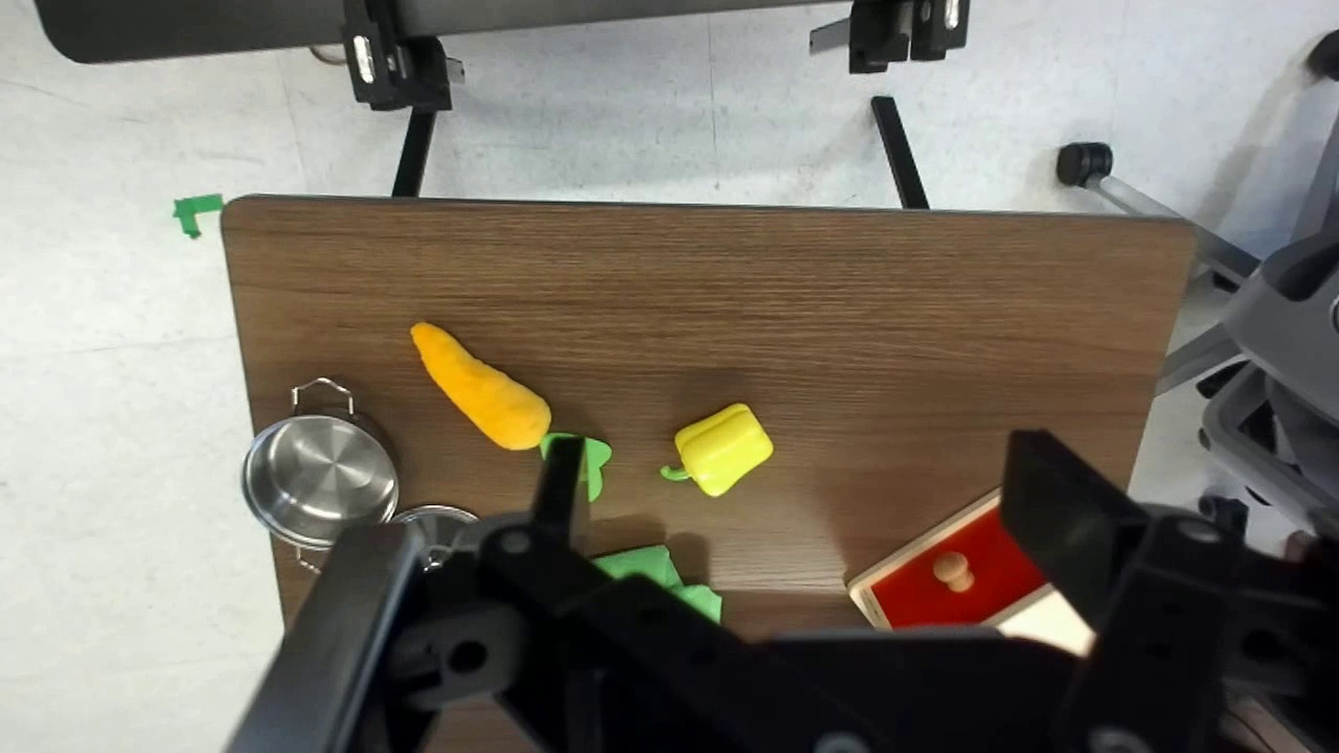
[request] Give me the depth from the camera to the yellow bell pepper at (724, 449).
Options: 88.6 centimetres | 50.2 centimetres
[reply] 50.2 centimetres
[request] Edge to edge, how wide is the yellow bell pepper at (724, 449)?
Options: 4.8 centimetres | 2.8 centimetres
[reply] 4.8 centimetres
